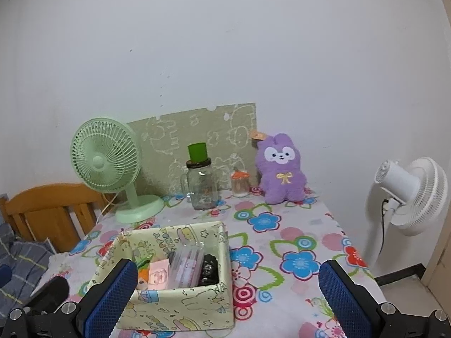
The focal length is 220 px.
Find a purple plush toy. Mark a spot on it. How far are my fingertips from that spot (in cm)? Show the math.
Where the fingertips would meet: pixel (229, 259), depth ≈ 12.9 cm
Purple plush toy: pixel (277, 160), depth ≈ 60.3 cm
Ahead = object depth - fingertip depth = 60.3 - 12.9 = 47.4 cm
Right of the fingertips ≈ 14.0 cm
Down from the fingertips ≈ -14.7 cm
Distance = √(ahead² + right² + down²) = √(47.4² + 14.0² + (-14.7)²) = 51.6 cm
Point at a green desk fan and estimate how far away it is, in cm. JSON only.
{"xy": [104, 150], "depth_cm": 47.6}
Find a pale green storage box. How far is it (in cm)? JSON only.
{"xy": [206, 307], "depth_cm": 24.5}
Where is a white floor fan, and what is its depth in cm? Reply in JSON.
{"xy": [406, 211], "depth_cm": 54.5}
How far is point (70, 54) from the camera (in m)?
0.531
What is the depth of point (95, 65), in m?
0.566
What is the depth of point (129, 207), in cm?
66.2
